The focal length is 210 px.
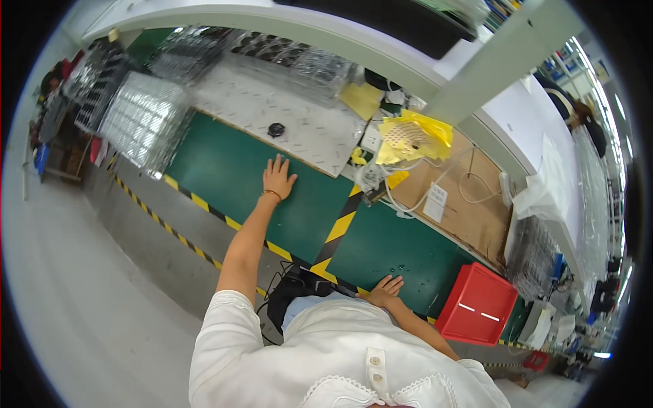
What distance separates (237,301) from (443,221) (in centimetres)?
67.0

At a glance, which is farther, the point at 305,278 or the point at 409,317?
the point at 305,278

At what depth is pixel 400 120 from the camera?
264 mm

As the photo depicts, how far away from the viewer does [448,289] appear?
63.3 centimetres

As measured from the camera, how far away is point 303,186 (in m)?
0.640

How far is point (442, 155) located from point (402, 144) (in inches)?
2.72

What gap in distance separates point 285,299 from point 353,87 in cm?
74.9

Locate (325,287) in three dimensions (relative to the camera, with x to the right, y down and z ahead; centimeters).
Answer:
(1.1, 23.0, 59.5)

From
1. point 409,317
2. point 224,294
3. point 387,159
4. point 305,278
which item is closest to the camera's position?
point 224,294

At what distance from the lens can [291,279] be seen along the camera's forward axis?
23.77 inches

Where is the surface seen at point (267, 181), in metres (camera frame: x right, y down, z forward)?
(-0.149, -0.078, 0.561)

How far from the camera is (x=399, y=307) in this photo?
17.91 inches

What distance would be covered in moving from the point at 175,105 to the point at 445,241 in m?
1.032

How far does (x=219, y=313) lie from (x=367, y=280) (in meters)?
0.501

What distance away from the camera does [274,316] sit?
551 millimetres

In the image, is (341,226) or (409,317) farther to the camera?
(341,226)

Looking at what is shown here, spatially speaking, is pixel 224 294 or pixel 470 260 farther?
pixel 470 260

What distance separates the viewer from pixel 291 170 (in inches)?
24.91

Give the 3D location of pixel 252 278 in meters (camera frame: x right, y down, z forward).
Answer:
(-0.119, 0.119, 0.335)

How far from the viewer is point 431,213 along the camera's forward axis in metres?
0.638

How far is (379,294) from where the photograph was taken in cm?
55.6

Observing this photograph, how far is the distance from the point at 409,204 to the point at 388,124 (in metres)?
0.404

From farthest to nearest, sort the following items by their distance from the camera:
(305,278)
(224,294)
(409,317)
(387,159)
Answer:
(305,278)
(409,317)
(387,159)
(224,294)
